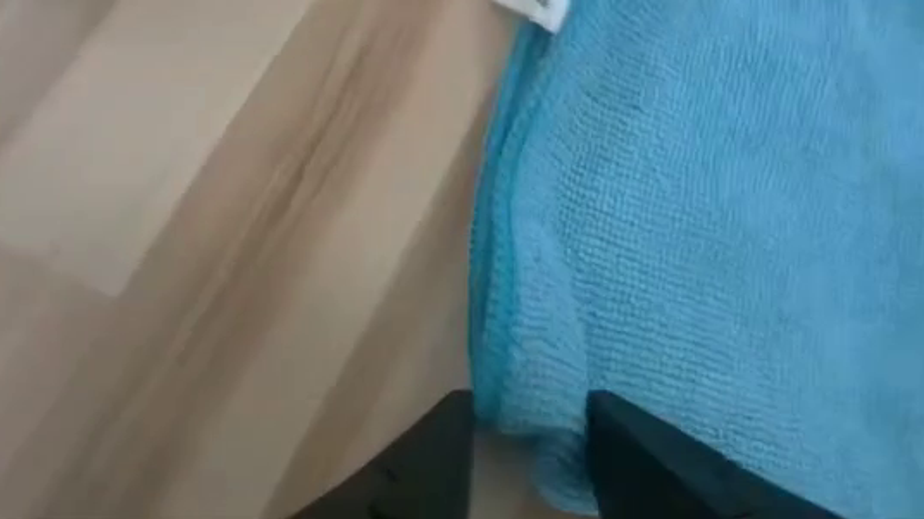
The blue towel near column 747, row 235 lies to the gripper's right.
